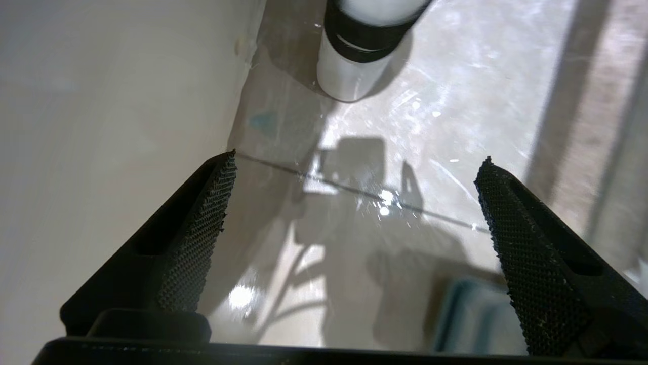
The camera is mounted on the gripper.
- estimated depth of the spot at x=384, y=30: 162mm
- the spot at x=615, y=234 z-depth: 317mm
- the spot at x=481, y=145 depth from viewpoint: 329mm
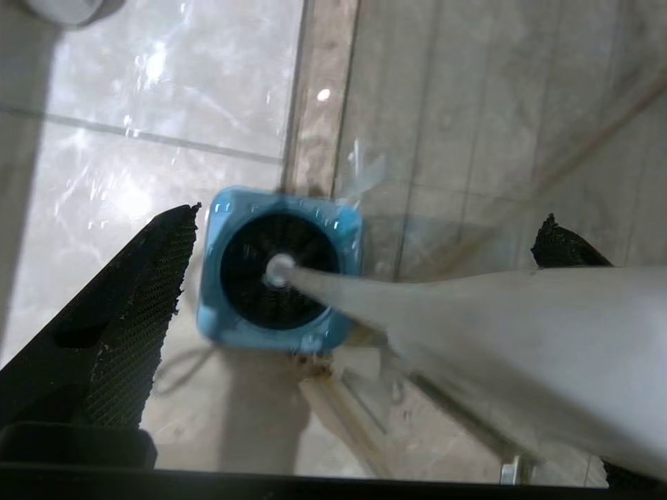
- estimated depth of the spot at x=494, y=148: 490mm
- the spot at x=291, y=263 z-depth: 303mm
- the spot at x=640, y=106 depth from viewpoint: 535mm
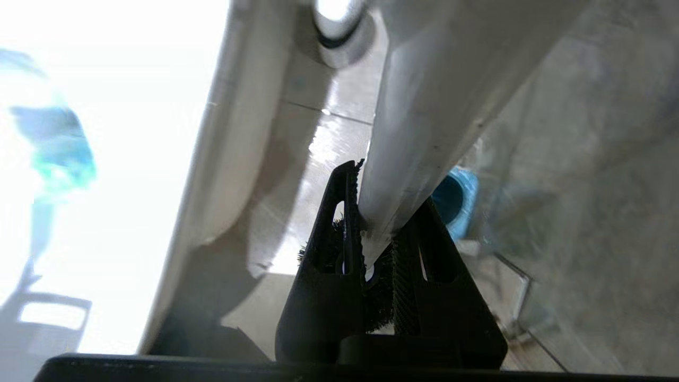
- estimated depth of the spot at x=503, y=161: 620mm
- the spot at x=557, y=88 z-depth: 598mm
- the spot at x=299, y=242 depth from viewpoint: 667mm
